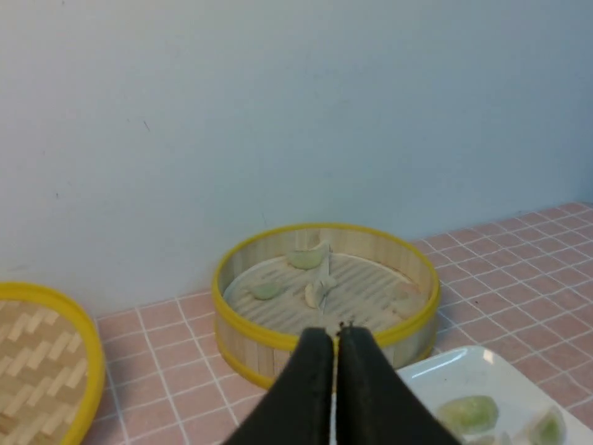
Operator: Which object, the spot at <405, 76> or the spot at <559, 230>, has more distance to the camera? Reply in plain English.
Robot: I'd go with the spot at <559, 230>.
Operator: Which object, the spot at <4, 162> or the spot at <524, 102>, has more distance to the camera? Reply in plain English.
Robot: I'd go with the spot at <524, 102>.
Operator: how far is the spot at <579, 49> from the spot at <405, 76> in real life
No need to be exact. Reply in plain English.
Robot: Close to 31 cm.
